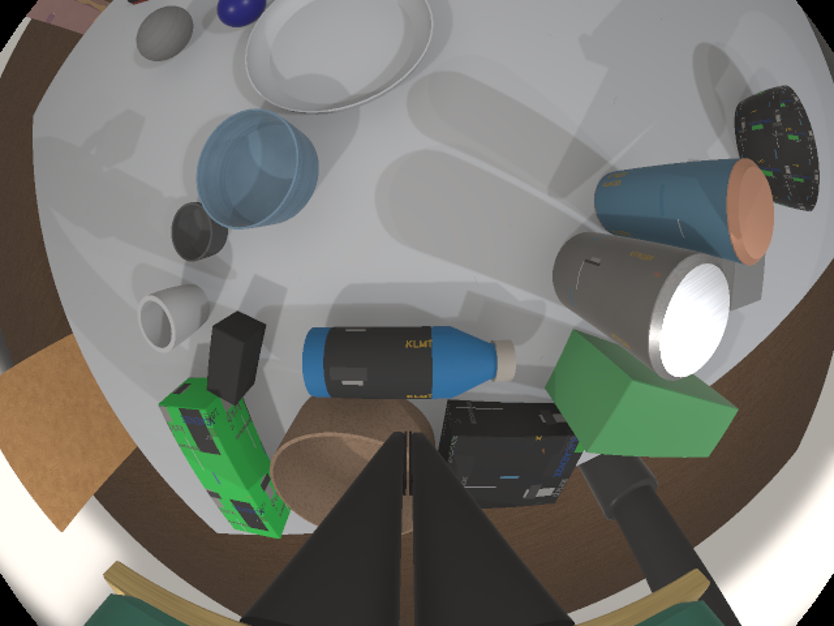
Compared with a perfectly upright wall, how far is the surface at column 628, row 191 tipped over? 0 degrees
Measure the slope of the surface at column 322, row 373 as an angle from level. 10 degrees
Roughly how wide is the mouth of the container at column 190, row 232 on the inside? 4.3 cm
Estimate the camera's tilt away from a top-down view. 18 degrees
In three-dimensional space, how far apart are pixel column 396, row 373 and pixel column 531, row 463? 13.9 cm
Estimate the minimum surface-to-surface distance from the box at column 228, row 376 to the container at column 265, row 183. 7.5 cm
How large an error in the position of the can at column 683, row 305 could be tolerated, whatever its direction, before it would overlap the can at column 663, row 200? 0.5 cm
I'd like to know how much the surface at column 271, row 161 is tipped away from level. 0 degrees
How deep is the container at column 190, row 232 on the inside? 2.0 cm
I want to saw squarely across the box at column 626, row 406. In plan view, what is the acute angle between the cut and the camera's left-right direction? 74 degrees
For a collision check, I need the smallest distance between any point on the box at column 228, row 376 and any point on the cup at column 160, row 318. 2.5 cm
